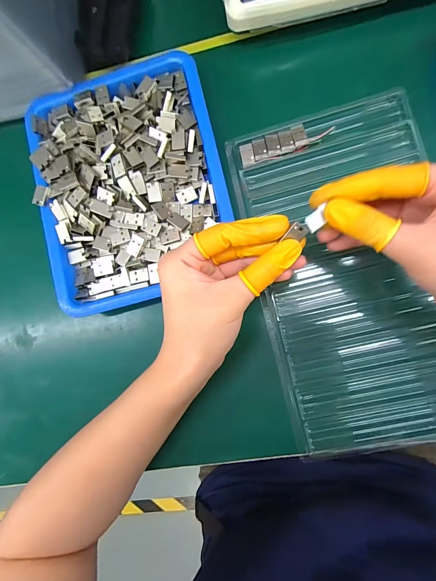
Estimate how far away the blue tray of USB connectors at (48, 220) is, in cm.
26.8
